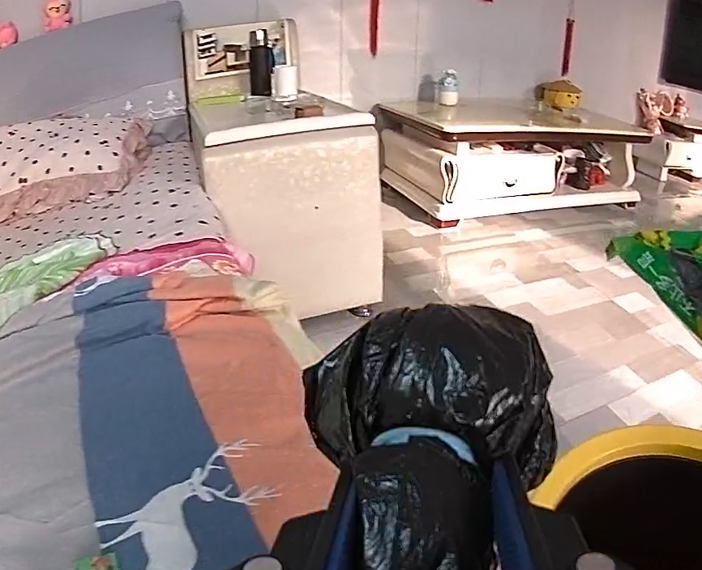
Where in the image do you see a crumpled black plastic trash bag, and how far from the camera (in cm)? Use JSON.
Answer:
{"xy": [425, 417], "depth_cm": 11.5}

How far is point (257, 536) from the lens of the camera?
328 millimetres

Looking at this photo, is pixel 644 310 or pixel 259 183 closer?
pixel 259 183

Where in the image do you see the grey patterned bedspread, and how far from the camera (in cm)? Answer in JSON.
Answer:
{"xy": [20, 417], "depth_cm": 47.0}

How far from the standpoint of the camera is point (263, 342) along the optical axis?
0.545 m

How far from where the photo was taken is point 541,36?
2.518 m

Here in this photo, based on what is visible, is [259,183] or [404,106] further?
[404,106]

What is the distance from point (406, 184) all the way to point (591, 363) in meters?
1.325

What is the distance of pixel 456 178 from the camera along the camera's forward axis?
1.998m

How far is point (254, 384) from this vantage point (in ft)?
1.574

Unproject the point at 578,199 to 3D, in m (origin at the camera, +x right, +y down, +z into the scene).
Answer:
(1.106, -0.452, 2.272)

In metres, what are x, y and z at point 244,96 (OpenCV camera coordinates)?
(-0.427, -0.734, 1.816)

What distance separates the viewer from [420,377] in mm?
120

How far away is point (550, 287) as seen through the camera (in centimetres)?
166.7

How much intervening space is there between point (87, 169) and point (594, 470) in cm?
150.7

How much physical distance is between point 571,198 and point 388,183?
0.907 meters

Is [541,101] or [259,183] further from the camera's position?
[541,101]

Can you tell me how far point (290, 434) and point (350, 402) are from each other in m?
0.314

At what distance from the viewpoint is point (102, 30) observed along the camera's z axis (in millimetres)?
1653
